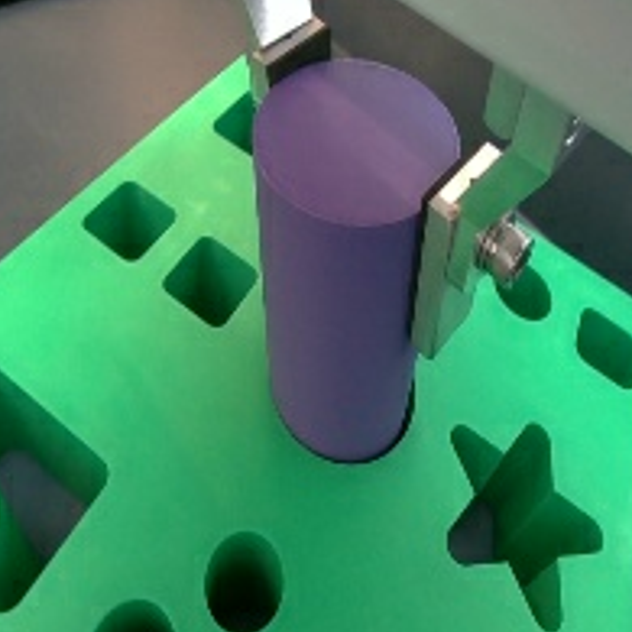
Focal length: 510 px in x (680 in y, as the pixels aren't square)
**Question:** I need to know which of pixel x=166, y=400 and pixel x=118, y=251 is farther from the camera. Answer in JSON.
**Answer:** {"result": "pixel x=118, y=251"}

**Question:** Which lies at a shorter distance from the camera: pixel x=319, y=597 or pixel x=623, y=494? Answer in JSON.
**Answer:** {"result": "pixel x=319, y=597"}

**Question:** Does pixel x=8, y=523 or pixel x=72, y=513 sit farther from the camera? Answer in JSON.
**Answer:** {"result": "pixel x=72, y=513"}

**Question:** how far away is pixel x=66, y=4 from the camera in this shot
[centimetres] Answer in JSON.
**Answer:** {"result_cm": 35.6}

